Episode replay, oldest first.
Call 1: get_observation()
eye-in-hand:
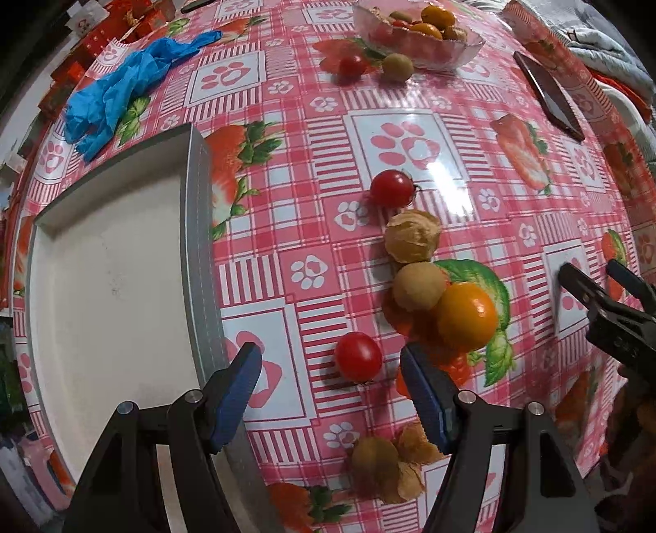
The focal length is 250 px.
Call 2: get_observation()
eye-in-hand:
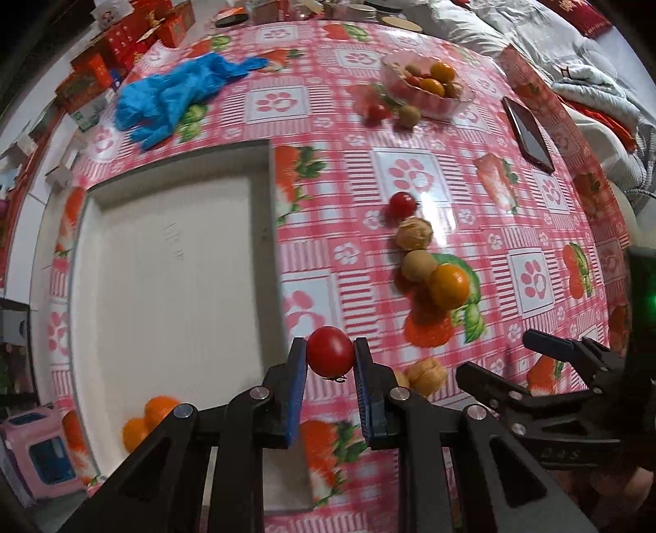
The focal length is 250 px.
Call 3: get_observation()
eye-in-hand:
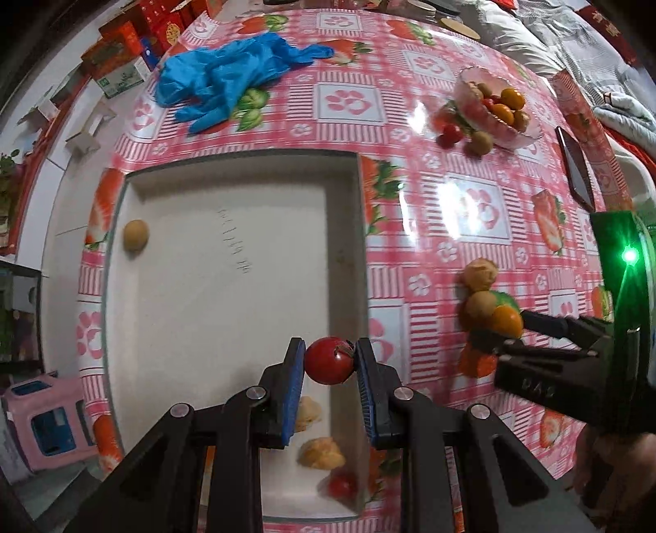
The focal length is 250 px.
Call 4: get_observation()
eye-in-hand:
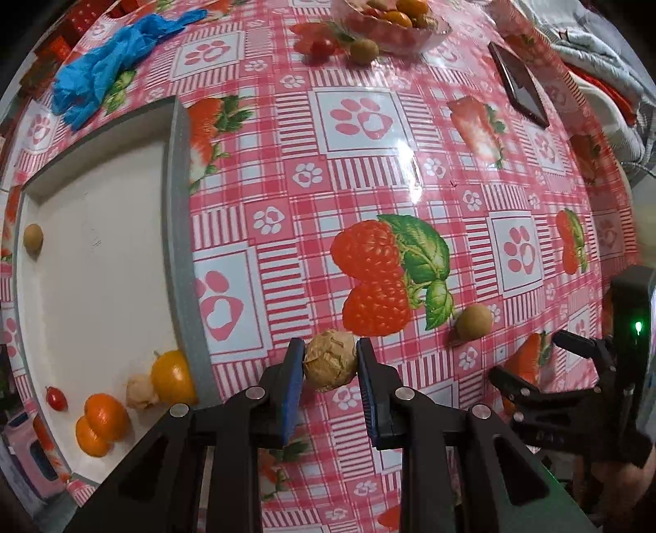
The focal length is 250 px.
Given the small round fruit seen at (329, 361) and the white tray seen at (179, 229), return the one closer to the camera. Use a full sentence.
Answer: Of the small round fruit seen at (329, 361) and the white tray seen at (179, 229), the one in front from the camera's view is the small round fruit.
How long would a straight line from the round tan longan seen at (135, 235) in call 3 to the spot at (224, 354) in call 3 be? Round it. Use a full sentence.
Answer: The vector from the round tan longan seen at (135, 235) in call 3 to the spot at (224, 354) in call 3 has a length of 5 inches.
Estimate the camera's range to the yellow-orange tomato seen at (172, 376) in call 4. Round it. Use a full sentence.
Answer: The distance between the camera and the yellow-orange tomato seen at (172, 376) in call 4 comes out to 4 inches.
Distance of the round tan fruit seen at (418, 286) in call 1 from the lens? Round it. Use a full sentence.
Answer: From the lens, the round tan fruit seen at (418, 286) in call 1 is about 5 inches away.
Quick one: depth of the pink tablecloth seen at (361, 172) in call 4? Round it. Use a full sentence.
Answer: The camera sees the pink tablecloth seen at (361, 172) in call 4 at a depth of 6 inches.
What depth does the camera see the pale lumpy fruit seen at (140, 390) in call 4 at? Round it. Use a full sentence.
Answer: From where the picture was taken, the pale lumpy fruit seen at (140, 390) in call 4 is about 4 inches away.
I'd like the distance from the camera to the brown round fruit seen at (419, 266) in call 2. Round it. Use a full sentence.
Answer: The camera sees the brown round fruit seen at (419, 266) in call 2 at a depth of 7 inches.
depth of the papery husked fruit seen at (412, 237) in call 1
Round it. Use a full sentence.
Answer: The picture puts the papery husked fruit seen at (412, 237) in call 1 at a depth of 5 inches.
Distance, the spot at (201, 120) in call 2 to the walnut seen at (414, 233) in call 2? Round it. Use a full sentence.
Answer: The vector from the spot at (201, 120) in call 2 to the walnut seen at (414, 233) in call 2 has a length of 11 inches.
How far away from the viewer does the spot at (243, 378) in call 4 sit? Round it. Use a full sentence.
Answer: The camera sees the spot at (243, 378) in call 4 at a depth of 6 inches.
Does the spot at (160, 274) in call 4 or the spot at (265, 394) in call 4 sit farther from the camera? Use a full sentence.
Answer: Of the spot at (160, 274) in call 4 and the spot at (265, 394) in call 4, the more remote from the camera is the spot at (160, 274) in call 4.
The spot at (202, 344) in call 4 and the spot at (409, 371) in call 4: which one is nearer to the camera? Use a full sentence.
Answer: Comparing the spot at (202, 344) in call 4 and the spot at (409, 371) in call 4, the smaller distance from the camera belongs to the spot at (202, 344) in call 4.
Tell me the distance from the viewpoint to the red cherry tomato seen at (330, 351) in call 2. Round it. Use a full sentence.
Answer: From where the picture was taken, the red cherry tomato seen at (330, 351) in call 2 is about 4 inches away.
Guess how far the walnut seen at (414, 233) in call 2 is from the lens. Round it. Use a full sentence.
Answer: The walnut seen at (414, 233) in call 2 is at a depth of 7 inches.
